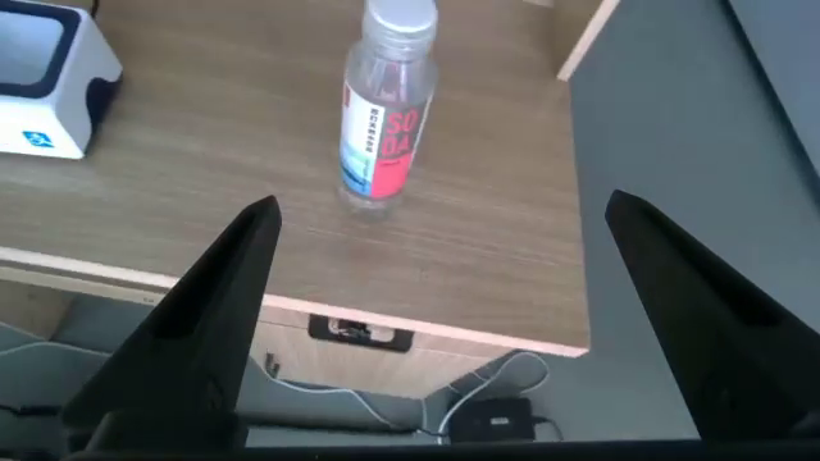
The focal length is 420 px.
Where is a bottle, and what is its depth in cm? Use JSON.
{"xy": [391, 72], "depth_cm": 23.3}
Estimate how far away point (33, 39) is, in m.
0.319
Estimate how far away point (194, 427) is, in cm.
6.4
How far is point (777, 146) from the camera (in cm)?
171.8
